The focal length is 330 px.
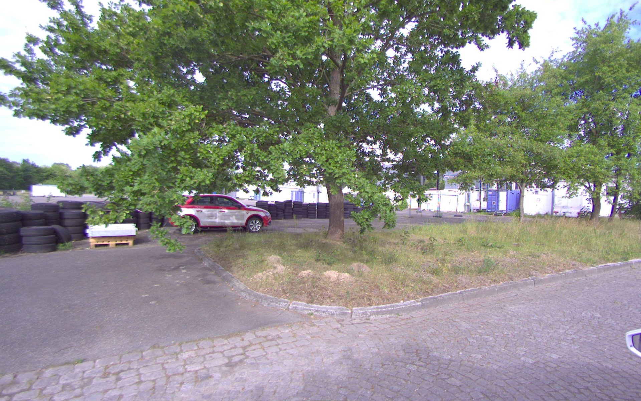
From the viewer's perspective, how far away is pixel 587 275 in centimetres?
737

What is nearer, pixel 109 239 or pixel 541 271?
pixel 541 271

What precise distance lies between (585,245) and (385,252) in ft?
24.2

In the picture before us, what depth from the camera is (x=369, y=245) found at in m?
8.01

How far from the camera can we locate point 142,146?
3.47 metres

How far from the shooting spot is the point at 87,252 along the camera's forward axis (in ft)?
25.5

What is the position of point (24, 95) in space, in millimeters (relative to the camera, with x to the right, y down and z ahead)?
(-3702, -1277, 4073)

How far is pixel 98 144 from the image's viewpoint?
16.8 feet

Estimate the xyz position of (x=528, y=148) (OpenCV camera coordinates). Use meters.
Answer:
(9.54, -2.44, 15.25)

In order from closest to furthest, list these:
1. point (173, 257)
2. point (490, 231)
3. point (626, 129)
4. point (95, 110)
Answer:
point (95, 110) → point (173, 257) → point (490, 231) → point (626, 129)

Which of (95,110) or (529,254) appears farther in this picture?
(529,254)

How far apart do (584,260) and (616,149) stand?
38.4ft

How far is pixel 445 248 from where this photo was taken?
8.38 meters

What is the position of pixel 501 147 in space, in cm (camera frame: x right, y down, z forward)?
(819, -242, 1508)

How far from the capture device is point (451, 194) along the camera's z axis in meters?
43.2

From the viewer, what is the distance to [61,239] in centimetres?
861

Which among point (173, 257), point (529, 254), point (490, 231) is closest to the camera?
point (173, 257)

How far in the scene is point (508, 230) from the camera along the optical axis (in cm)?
1109

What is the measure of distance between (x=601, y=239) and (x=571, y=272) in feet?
17.1

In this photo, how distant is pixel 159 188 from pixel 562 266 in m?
8.40

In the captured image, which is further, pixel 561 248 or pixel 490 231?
pixel 490 231

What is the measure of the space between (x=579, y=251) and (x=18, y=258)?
43.7 ft

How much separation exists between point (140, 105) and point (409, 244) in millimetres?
7016
